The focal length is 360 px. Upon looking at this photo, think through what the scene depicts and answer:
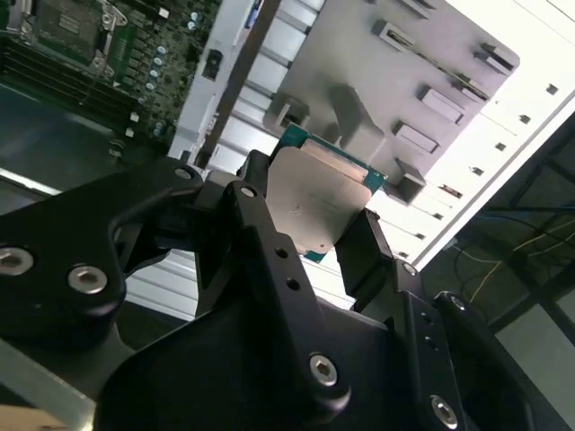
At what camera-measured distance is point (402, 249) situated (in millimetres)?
537

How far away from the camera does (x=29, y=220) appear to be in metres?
0.065

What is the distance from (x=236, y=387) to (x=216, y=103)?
10.52 inches

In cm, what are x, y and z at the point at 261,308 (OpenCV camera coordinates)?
(-0.5, 2.0, 7.4)

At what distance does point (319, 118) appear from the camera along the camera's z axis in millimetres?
422

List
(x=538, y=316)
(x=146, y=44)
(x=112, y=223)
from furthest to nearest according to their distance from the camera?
(x=538, y=316) → (x=146, y=44) → (x=112, y=223)

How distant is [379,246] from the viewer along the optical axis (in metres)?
0.129

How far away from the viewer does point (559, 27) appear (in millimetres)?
375

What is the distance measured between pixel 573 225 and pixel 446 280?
56.4 cm

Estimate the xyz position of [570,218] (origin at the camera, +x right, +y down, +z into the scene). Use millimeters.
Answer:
(1195, 21, 1475)

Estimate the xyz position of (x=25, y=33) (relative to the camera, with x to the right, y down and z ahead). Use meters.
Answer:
(-0.264, -0.182, 0.356)

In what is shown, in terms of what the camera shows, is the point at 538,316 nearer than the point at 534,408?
No

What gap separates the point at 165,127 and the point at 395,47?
267mm

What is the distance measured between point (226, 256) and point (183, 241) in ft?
0.056

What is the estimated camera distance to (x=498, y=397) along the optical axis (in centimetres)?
8.8

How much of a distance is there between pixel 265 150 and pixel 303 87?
91 mm

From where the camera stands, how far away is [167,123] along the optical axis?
0.413 m

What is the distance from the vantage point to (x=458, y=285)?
1.717 meters

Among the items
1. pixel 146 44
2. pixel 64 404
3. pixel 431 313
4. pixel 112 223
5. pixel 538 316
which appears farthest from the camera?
pixel 538 316

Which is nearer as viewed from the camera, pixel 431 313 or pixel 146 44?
pixel 431 313

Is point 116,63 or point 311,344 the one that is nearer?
point 311,344

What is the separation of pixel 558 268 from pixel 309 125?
1.770 metres

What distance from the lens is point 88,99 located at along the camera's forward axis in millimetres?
394
